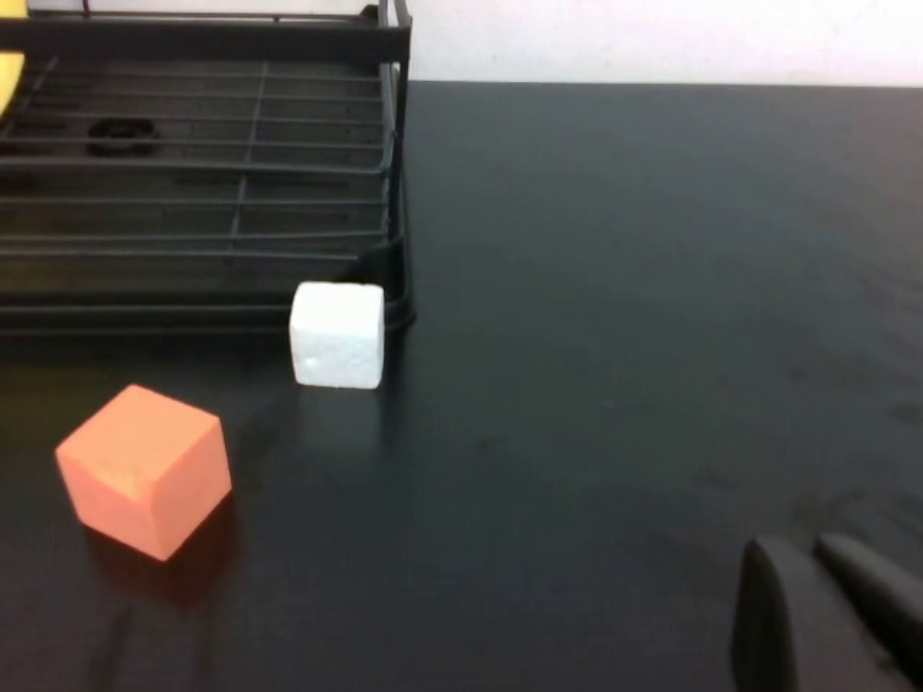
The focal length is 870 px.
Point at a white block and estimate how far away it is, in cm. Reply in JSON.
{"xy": [338, 317], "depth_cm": 34.0}
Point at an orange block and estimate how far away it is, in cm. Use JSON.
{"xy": [142, 467], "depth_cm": 27.5}
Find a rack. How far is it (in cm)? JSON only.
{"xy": [133, 133], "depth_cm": 49.2}
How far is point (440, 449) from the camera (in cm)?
33.6
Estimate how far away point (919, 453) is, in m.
0.356
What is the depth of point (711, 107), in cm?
59.1
